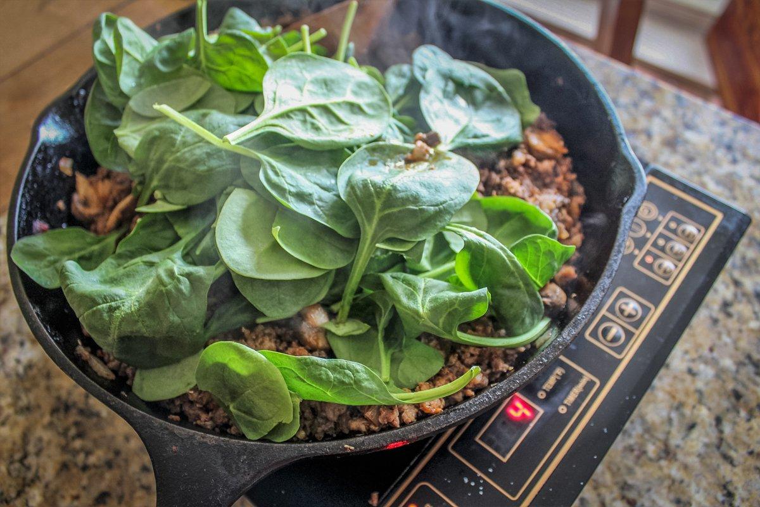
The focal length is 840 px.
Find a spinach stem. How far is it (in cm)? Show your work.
Location: (204, 132)
Endpoints: (153, 105), (258, 158)
Span in pixels = √((258 − 153)² + (158 − 105)²) = 118 px
Actual span ≈ 5.3 cm
Depth = focal length × actual span / span in pixels = 840 × 5.3 / 118 = 37.7 cm
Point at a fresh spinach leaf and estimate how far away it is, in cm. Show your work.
Location: (350, 382)
Endpoints: (261, 353), (461, 388)
Span in pixels = √((461 − 261)² + (388 − 353)²) = 203 px
Actual span ≈ 8.3 cm
Depth = focal length × actual span / span in pixels = 840 × 8.3 / 203 = 34.3 cm
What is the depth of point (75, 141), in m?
0.452
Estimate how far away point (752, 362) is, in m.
0.473
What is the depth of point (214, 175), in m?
0.388
